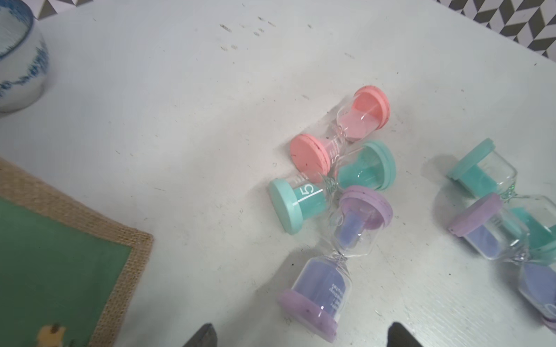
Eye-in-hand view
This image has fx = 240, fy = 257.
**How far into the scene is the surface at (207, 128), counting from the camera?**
0.251 meters.

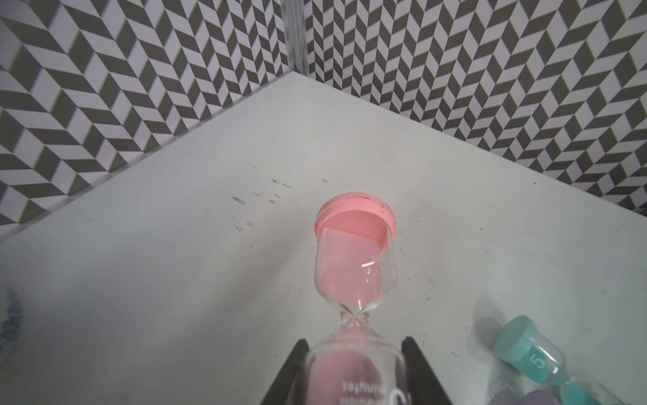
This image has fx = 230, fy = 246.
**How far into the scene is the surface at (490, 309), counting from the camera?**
0.238 meters.

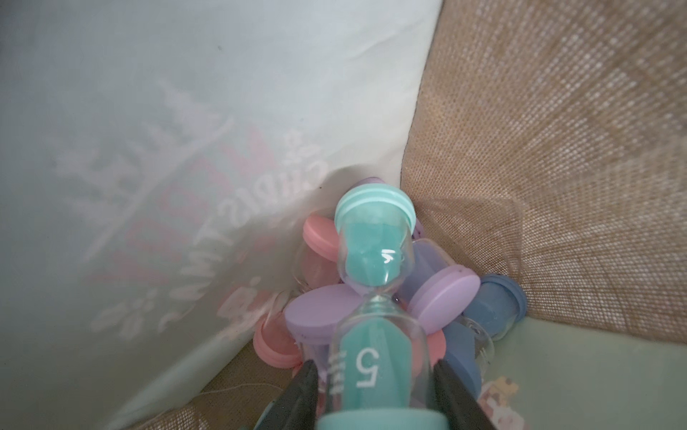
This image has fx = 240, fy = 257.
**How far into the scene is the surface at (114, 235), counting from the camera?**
0.073 meters.

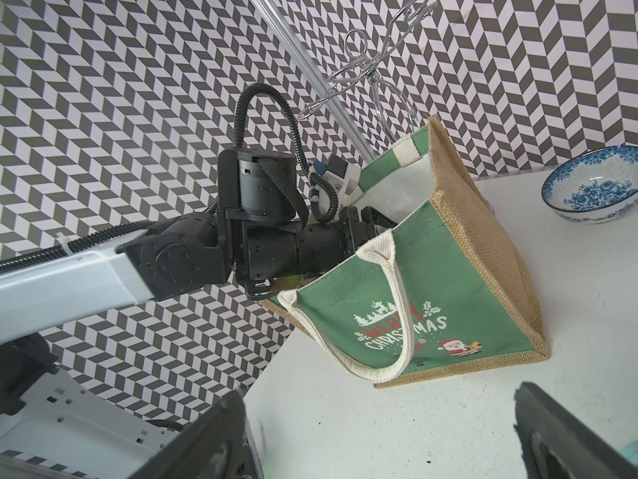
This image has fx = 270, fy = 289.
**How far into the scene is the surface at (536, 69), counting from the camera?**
0.381 meters.

